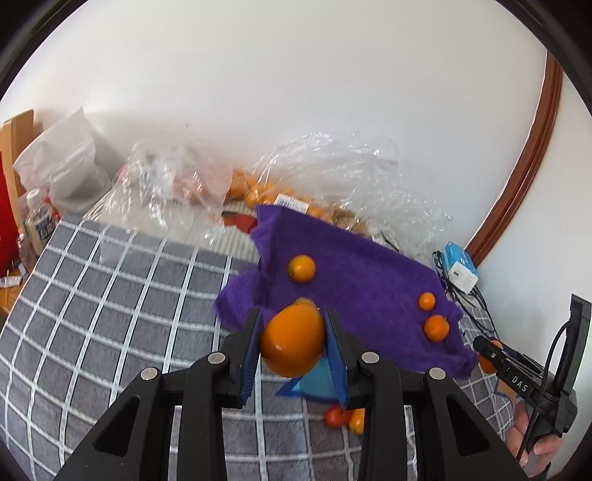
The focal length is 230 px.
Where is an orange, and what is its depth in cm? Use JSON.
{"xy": [292, 342], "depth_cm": 9.6}
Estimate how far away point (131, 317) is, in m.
0.172
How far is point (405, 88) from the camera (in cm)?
32.7
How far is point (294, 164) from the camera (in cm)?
38.8
